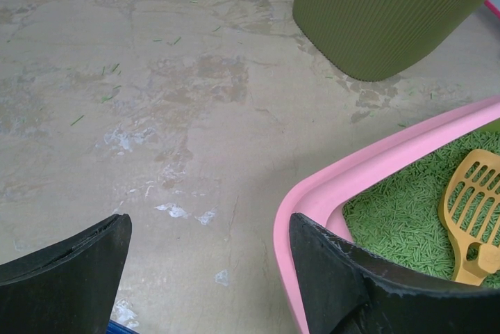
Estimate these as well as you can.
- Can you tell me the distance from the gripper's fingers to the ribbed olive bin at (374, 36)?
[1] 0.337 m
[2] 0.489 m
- 1
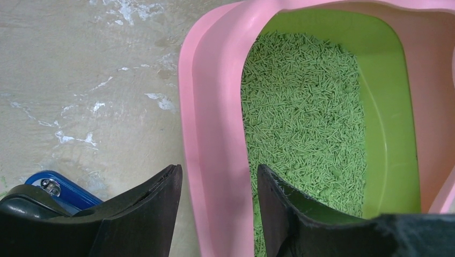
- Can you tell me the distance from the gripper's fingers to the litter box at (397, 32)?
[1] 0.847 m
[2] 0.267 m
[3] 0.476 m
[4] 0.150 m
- 2
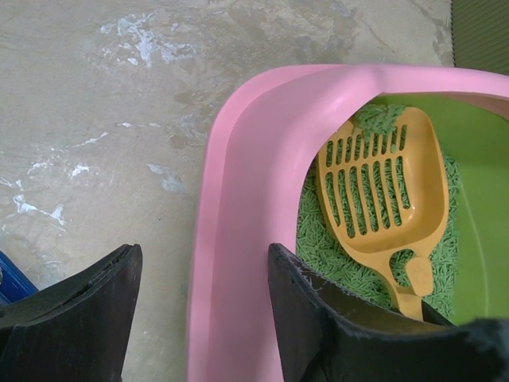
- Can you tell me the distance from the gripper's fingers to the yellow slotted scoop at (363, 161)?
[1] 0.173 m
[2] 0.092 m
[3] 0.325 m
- 1
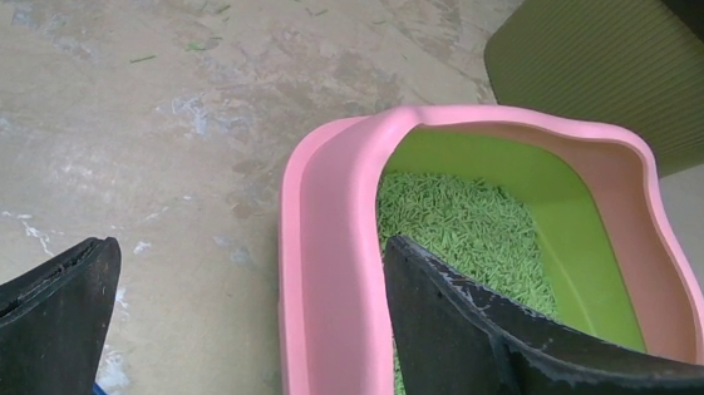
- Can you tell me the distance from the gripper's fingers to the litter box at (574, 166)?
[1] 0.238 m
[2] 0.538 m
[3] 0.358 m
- 3
